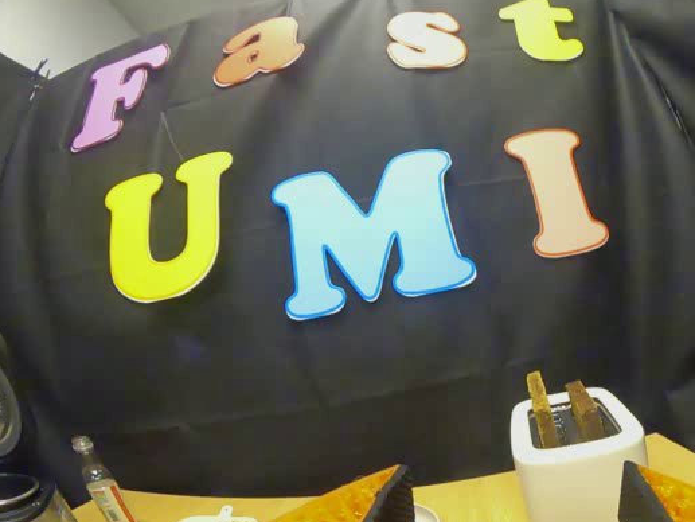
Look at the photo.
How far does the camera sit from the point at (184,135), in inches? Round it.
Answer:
35 in.
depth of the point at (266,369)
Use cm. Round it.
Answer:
Roughly 76 cm.
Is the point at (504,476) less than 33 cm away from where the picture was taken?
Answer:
No.
